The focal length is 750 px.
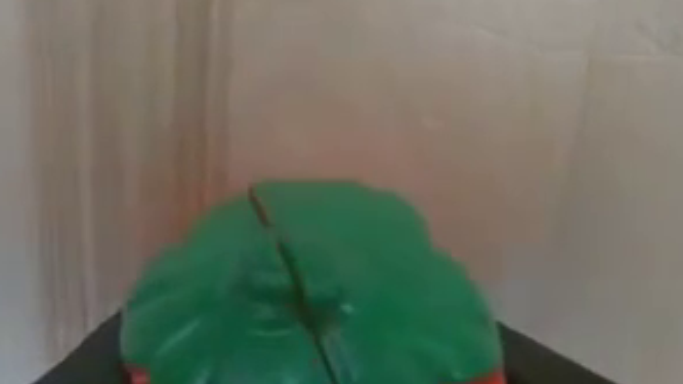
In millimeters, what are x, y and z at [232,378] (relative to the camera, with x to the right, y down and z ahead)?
(-10, 17, 69)

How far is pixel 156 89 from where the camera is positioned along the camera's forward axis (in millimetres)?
99

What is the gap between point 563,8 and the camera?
0.335ft

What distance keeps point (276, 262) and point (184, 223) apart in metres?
0.035

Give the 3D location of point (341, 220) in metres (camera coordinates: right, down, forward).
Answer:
(0.000, 0.003, 0.080)

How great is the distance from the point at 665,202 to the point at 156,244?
0.072m

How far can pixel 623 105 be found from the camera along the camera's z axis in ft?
0.351

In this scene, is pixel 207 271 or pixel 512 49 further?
pixel 512 49

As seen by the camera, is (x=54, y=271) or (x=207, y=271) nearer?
(x=207, y=271)

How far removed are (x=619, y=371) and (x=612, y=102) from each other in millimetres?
42

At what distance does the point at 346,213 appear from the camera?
0.266 ft

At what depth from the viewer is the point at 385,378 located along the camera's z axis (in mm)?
71

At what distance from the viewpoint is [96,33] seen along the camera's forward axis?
0.096 metres

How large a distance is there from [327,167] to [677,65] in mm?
48

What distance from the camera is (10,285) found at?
105mm

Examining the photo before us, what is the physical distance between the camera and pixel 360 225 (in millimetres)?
80

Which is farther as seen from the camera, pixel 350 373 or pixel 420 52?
pixel 420 52

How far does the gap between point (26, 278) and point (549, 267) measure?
0.076m

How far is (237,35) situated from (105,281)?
40 millimetres

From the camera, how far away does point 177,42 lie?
98 millimetres

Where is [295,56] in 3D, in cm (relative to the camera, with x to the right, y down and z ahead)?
(-0.6, -1.8, 10.0)
